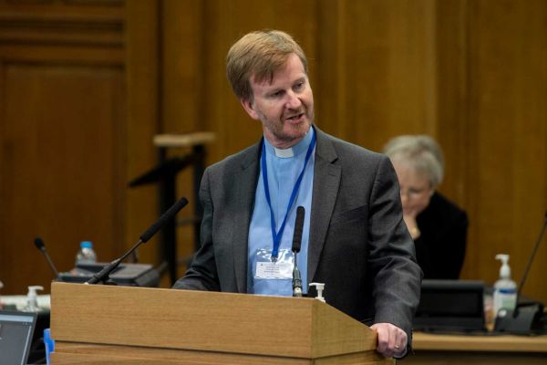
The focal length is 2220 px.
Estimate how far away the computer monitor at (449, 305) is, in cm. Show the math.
Endpoints: (413, 319), (484, 319)
Actual size ≈ 31.8 cm
Apparent size = 484 − 413 = 71 px
Depth = focal length × actual size ÷ apparent size = 2220 × 31.8 ÷ 71 = 994.3 cm
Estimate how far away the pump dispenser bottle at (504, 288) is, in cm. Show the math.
Endpoints: (496, 254), (496, 315)
Actual size ≈ 28.2 cm
Apparent size = 315 − 254 = 61 px
Depth = focal length × actual size ÷ apparent size = 2220 × 28.2 ÷ 61 = 1026.3 cm
